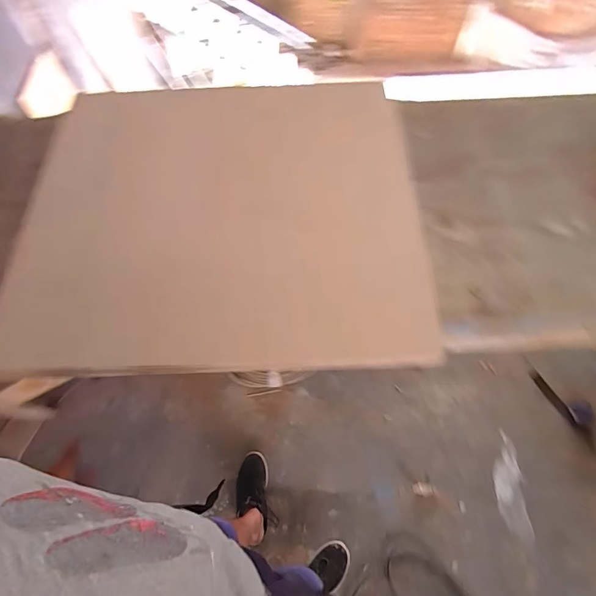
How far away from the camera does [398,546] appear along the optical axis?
3.717 feet

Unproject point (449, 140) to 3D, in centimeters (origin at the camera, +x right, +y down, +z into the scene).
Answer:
(37.0, -38.5, 85.3)

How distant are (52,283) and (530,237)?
3.571 feet

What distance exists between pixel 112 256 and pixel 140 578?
0.87m

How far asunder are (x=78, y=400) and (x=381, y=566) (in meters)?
1.26

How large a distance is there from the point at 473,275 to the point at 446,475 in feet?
2.95

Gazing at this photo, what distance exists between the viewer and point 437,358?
1.907ft

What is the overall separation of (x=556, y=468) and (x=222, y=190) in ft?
4.71

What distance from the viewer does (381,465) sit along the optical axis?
49.87 inches

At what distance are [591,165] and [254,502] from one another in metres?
1.31

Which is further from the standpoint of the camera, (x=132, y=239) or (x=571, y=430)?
(x=571, y=430)

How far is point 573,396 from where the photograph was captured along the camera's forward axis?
1297 millimetres

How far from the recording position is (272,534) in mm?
1181

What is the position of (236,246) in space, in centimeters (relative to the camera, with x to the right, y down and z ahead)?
(-17.4, -14.5, 98.4)

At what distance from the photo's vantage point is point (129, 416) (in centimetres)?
136.9

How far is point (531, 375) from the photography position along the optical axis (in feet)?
4.33

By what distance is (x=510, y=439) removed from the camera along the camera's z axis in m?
1.27

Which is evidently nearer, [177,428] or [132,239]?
[132,239]

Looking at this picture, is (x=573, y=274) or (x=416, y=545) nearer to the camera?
(x=573, y=274)

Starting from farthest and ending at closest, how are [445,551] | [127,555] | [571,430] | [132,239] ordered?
1. [571,430]
2. [445,551]
3. [132,239]
4. [127,555]

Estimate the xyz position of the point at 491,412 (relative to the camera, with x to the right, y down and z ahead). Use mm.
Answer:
(725, 428, 1309)

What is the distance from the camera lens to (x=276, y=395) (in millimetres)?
1388

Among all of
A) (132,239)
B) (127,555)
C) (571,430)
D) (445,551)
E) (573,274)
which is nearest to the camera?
(127,555)
